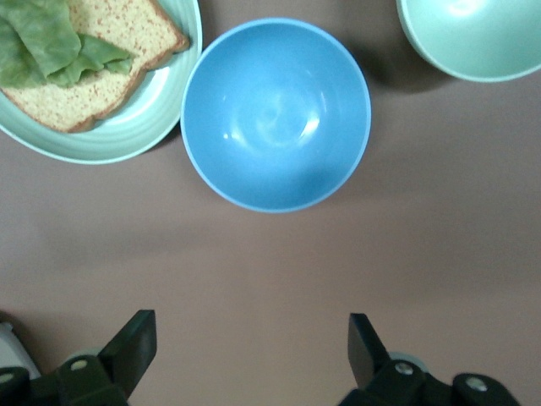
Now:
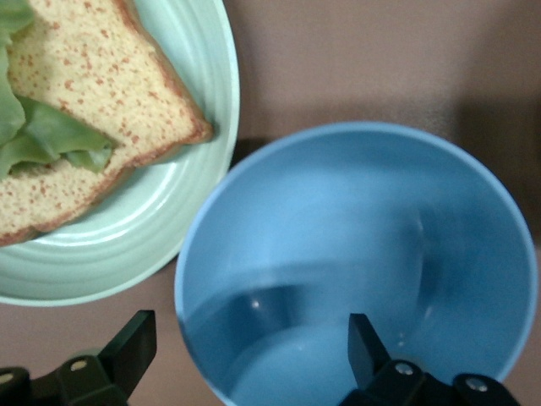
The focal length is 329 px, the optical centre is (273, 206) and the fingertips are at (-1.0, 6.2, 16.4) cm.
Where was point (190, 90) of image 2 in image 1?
[171, 17]
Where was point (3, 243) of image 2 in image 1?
[78, 128]
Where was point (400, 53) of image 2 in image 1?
out of view
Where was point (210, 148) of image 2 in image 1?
[190, 53]
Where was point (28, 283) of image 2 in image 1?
[95, 154]
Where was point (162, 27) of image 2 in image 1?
out of view
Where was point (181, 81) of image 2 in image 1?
[165, 11]
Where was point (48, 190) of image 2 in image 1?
[99, 91]
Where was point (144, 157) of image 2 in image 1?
[151, 62]
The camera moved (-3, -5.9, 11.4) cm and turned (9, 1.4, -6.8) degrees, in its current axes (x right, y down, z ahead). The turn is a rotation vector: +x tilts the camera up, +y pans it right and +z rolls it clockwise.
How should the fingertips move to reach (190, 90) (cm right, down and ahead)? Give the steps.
Match in image 1: (171, 17)
Lens distortion: small, but the parallax is too slight for a reliable depth
Depth by eye ~ 15.3 cm
Right of the camera = (x - centre x) * depth / focal length = (190 - 273) * 15.3 / 329 = -3.9 cm
Down from the camera = (y - centre y) * depth / focal length = (90 - 206) * 15.3 / 329 = -5.4 cm
Offset = (right, down, depth) - fingertips = (-3.9, -5.4, 15.3) - (-1.0, 6.2, 16.4) = (-2.9, -11.6, -1.1) cm
Would the fingertips close on that exact spot? no
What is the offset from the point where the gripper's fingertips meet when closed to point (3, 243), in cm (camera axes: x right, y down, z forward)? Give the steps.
Match in image 1: (78, 128)
Lens distortion: small
With the camera's turn undone = (78, 128) rotated by (-9, -1.4, 6.8) degrees = (80, 158)
Shift in y = 158 - 243 = -85 px
Pixels from centre = 158 - 206 = -48 px
Depth = (focal length * move down - pixels from centre * move ahead) / shift = (329 * (-5.9) - (-48) * 11.4) / (-85) = (-1941.1 - (-547.2)) / (-85) = -1393.9 / (-85) = 16.4 cm
Right of the camera = (x - centre x) * depth / focal length = (3 - 273) * 16.4 / 329 = -13.5 cm
Down from the camera = (y - centre y) * depth / focal length = (243 - 206) * 16.4 / 329 = 1.8 cm
Offset = (right, down, depth) - fingertips = (-13.5, 1.8, 16.4) - (-1.0, 6.2, 16.4) = (-12.5, -4.4, 0.0) cm
Would the fingertips close on that exact spot? no
